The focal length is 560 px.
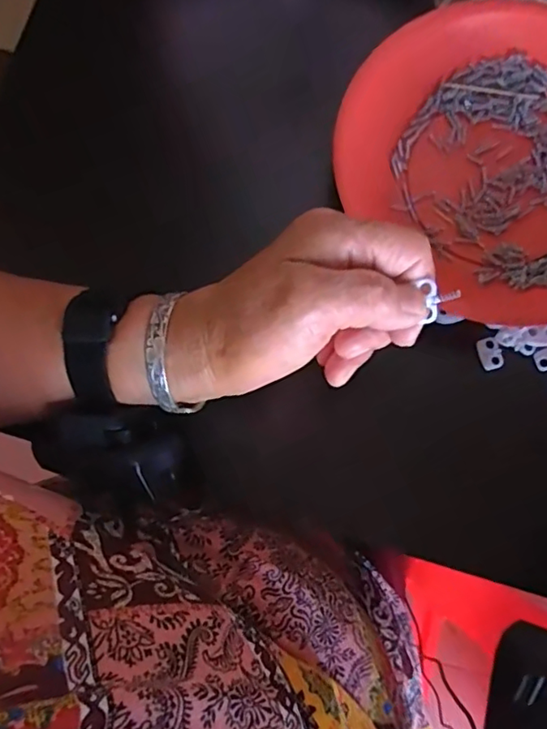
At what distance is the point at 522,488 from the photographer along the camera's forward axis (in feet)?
1.241

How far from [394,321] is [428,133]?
18.2cm

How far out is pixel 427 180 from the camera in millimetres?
354

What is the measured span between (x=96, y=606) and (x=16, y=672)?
1.44 inches

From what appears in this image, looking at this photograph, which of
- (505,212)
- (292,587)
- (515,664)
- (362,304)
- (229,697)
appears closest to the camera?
(229,697)

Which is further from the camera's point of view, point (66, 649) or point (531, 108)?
point (531, 108)

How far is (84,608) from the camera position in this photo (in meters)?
0.208

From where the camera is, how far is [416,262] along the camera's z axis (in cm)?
23.9

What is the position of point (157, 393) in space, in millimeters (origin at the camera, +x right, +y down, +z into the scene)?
(-50, 14, 249)

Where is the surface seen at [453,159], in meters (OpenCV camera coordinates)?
(0.110, -0.122, 0.357)

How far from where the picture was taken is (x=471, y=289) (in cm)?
33.2

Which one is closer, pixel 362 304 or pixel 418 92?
pixel 362 304

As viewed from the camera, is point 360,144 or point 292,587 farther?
point 360,144

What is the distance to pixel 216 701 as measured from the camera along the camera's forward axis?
186 millimetres

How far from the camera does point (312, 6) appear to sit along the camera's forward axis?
0.440 m

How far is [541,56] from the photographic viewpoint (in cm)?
36.3

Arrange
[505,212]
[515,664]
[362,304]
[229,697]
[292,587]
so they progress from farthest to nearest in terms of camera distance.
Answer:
[505,212]
[292,587]
[515,664]
[362,304]
[229,697]

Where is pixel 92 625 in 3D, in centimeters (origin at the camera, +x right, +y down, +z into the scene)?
(-6.7, 9.8, 20.3)

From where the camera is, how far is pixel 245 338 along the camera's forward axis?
0.741ft

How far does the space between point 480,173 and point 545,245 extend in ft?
0.195

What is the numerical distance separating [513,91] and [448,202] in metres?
0.082

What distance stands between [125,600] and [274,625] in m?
0.086

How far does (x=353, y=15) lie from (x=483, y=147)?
159 mm
